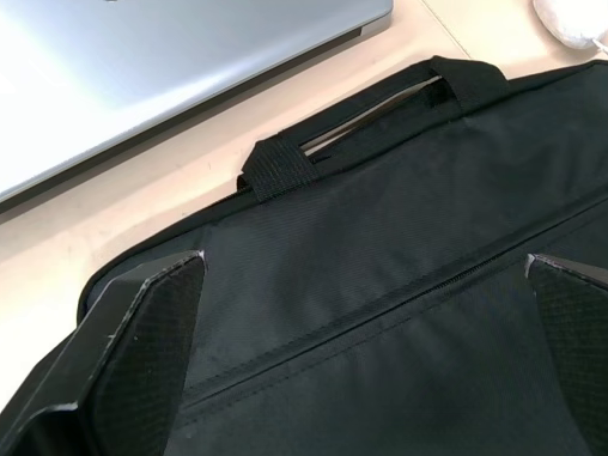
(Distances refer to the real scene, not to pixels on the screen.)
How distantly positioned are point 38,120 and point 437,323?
0.241 metres

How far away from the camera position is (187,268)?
9.3 cm

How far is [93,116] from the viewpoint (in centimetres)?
25.7

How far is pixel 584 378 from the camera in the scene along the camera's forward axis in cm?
8.0

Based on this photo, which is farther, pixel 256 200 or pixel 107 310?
pixel 256 200

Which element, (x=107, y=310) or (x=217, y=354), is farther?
(x=217, y=354)

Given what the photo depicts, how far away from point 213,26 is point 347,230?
0.149 metres

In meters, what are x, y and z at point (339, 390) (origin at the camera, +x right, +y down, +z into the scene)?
(0.017, 0.076, 0.217)

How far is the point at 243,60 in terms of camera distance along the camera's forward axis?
27.7 cm

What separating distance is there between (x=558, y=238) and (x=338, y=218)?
120 millimetres

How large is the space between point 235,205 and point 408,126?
0.367 ft

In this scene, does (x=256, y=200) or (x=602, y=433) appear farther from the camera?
(x=256, y=200)

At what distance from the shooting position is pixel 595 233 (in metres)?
0.245

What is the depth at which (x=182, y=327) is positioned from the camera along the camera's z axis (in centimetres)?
8.9

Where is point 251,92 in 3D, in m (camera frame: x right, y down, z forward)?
(-0.032, -0.084, 0.294)

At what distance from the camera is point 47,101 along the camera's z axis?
268 millimetres

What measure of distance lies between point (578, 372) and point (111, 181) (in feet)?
0.803

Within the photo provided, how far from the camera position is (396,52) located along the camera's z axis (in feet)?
1.036

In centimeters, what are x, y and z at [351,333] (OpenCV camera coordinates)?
(2.3, 5.1, 22.7)

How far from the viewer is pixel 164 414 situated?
0.259ft

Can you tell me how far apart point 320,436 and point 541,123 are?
0.721 feet
